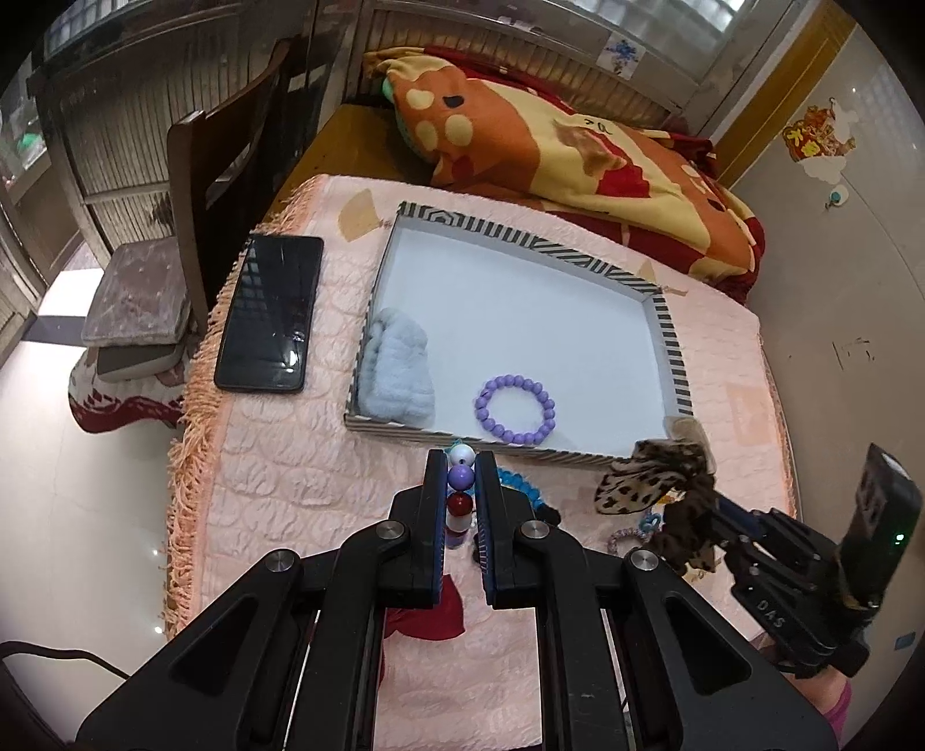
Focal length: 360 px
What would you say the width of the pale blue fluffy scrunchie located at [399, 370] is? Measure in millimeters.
Approximately 52 millimeters
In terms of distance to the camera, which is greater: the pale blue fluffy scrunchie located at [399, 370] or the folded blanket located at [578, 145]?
The folded blanket
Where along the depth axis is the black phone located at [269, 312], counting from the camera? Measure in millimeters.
Approximately 266 millimeters
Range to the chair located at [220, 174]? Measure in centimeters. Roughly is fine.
Approximately 29 centimeters
